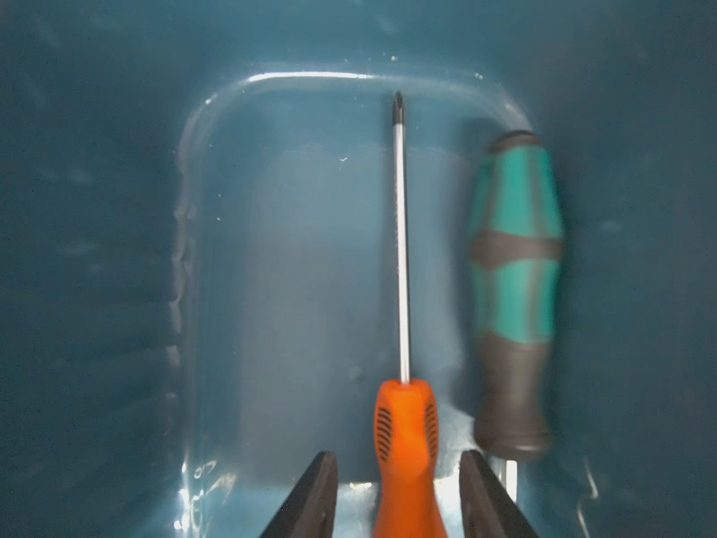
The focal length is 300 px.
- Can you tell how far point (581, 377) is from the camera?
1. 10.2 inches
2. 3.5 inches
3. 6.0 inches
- 2.
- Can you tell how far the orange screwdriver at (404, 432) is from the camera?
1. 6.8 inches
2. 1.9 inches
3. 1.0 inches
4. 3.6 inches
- 4.
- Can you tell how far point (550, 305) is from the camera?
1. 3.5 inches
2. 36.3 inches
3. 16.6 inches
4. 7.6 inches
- 1.
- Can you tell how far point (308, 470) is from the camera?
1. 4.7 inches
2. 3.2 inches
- 2.
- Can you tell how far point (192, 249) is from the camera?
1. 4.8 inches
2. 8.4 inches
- 1.
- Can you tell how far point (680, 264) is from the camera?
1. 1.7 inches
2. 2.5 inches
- 2.
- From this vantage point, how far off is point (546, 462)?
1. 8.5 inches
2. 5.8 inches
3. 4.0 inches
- 3.
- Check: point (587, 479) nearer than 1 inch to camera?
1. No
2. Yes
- 1.
